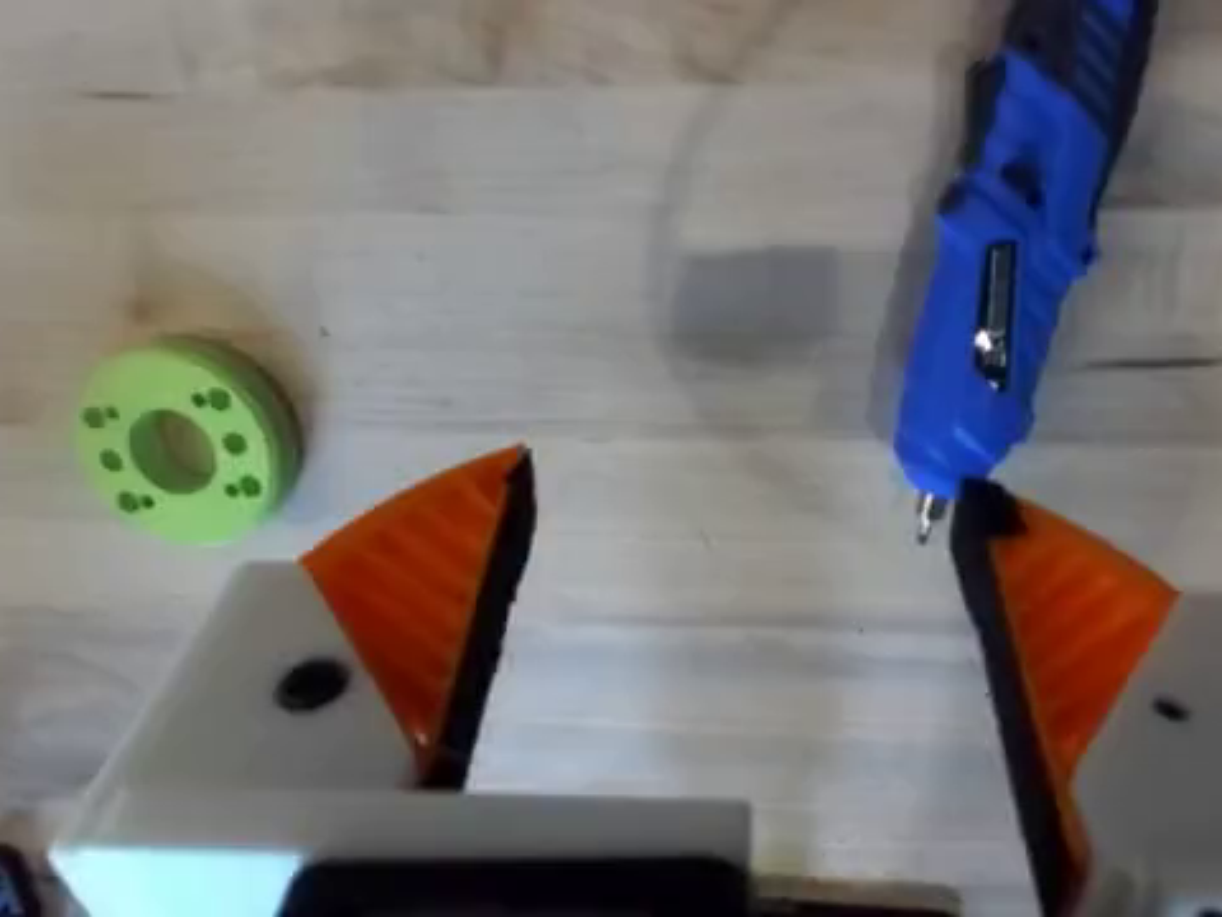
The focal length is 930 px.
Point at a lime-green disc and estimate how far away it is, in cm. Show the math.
Pixel: (187, 419)
Edges: (86, 387), (289, 489)
Size in the image = sqrt((289 - 86)^2 + (489 - 387)^2) = 227 px
Actual size ≈ 8.9 cm
Distance from the camera = focal length * actual size / size in the image = 930 * 8.9 / 227 = 36.5 cm
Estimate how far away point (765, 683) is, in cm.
41.4
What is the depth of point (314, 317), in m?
0.38
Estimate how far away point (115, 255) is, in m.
0.38
